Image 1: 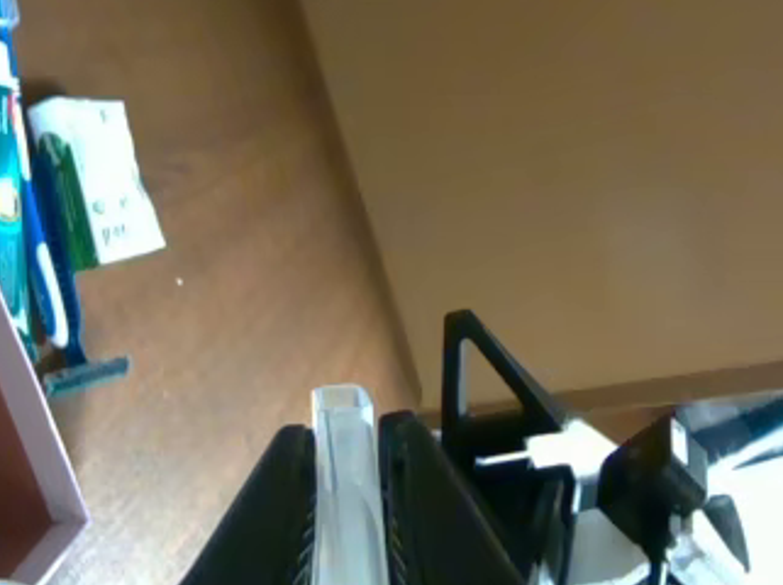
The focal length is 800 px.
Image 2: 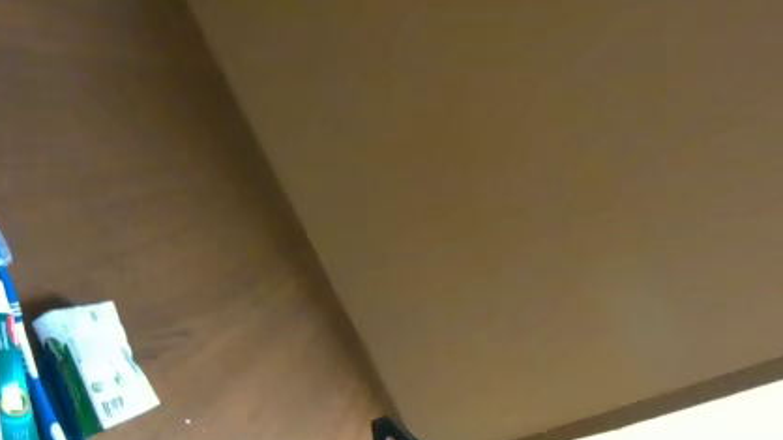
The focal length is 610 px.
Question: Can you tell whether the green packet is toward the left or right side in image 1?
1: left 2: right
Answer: 1: left

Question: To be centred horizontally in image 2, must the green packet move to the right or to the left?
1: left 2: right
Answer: 2: right

